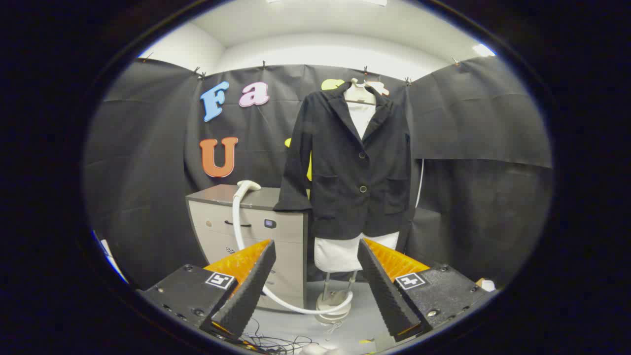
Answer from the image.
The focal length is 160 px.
Does pixel (366, 78) lie beyond 20 inches of the camera?
yep
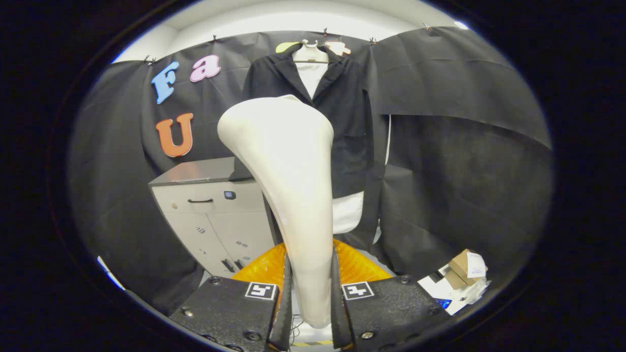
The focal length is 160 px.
Does pixel (192, 209) lie beyond 43 inches of the camera?
nope
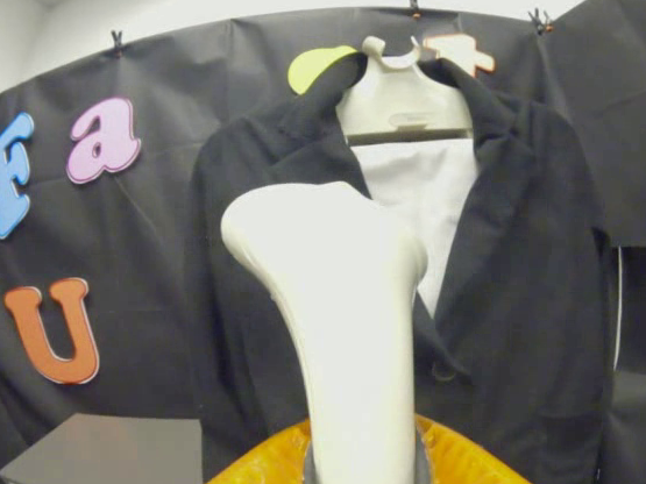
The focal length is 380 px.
Does pixel (536, 388) lie beyond 20 inches of the camera?
nope
